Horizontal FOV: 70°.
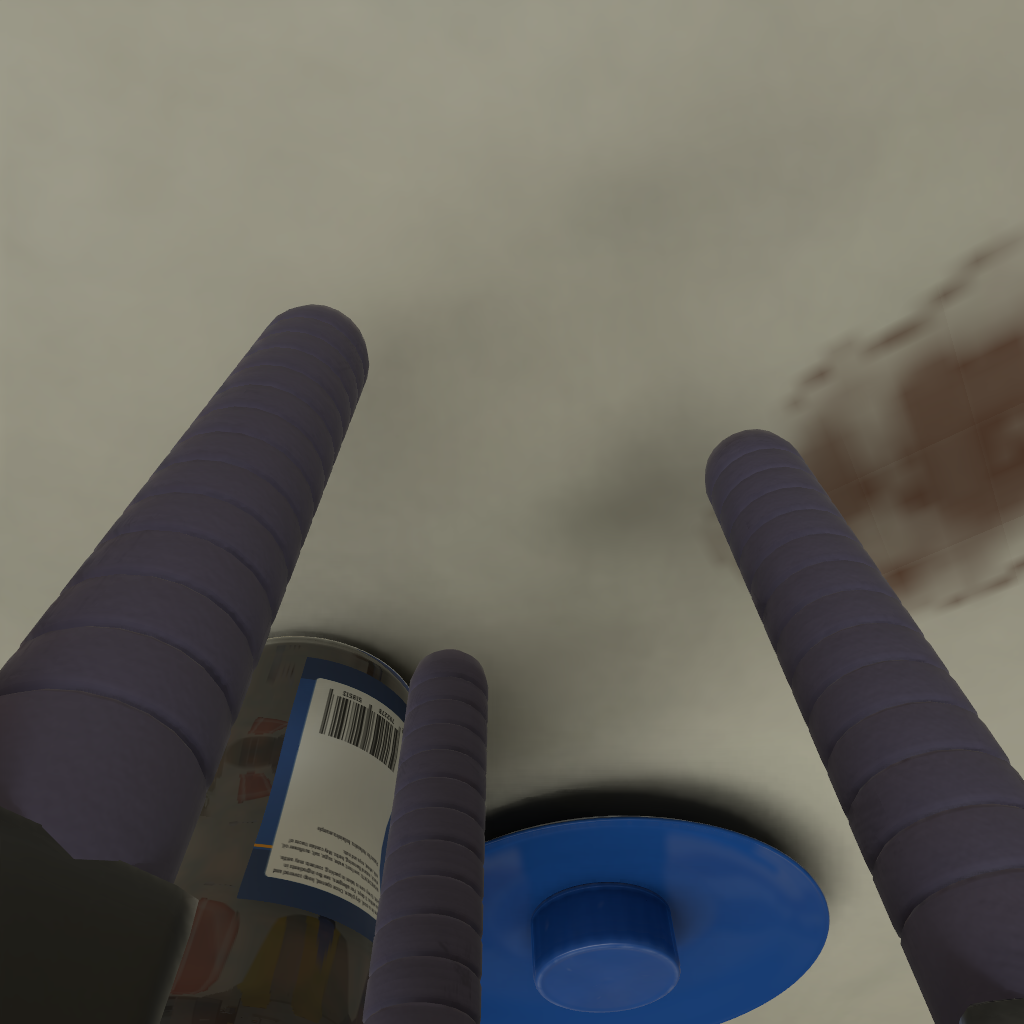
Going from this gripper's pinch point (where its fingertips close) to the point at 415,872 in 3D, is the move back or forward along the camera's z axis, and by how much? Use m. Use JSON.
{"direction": "back", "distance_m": 0.026}

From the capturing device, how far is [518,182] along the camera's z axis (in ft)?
0.55

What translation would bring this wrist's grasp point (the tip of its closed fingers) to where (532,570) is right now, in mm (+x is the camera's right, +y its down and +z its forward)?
(7, 21, 90)

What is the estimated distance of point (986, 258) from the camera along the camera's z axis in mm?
179

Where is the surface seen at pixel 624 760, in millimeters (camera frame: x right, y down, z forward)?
(44, 97, 285)

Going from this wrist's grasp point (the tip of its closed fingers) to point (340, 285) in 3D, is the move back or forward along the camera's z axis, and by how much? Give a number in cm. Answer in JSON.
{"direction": "forward", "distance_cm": 3.9}

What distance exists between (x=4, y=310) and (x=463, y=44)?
12.9cm

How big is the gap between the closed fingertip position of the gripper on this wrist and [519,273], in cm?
6.8

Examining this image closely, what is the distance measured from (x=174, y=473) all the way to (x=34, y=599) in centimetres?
20.5

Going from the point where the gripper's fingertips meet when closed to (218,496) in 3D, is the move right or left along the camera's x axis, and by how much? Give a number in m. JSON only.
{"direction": "left", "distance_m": 0.027}

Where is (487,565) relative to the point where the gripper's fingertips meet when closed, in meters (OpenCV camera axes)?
(-0.007, 0.019, 0.089)

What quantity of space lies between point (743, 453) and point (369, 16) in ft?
0.39

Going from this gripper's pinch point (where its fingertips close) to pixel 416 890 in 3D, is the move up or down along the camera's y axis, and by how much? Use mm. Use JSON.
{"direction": "down", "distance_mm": 60}

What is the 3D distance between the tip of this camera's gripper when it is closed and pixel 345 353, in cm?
4.7

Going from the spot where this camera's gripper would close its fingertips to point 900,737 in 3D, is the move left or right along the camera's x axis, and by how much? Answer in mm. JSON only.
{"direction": "right", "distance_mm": 40}

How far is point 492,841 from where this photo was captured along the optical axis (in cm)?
27.8

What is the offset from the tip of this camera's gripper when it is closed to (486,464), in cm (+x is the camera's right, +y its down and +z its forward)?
(-0.6, -1.1, 6.8)

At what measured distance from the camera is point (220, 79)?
0.15 metres

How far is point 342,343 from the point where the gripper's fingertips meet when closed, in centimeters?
4.8

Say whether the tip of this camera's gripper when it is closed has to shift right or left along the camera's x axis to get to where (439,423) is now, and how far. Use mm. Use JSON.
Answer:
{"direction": "left", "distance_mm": 19}
